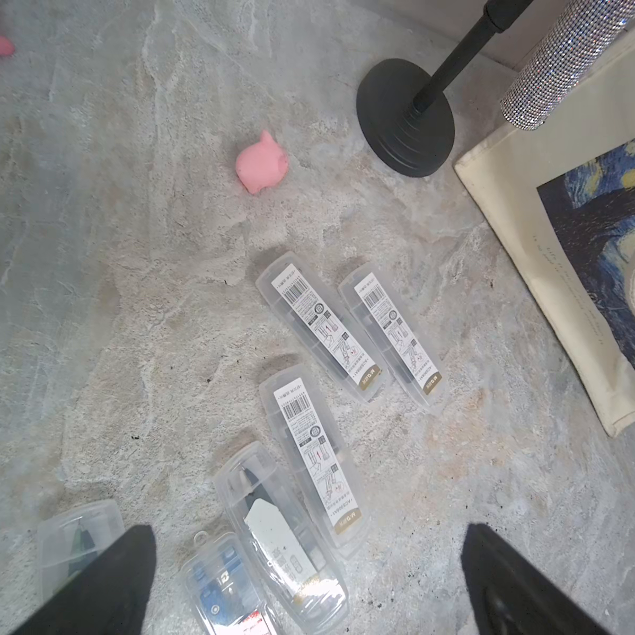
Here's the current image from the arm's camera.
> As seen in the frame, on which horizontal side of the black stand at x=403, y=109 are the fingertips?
left
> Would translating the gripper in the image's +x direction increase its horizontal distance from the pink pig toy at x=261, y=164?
yes
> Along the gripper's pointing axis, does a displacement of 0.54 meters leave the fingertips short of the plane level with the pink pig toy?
no
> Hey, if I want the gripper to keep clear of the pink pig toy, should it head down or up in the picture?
down
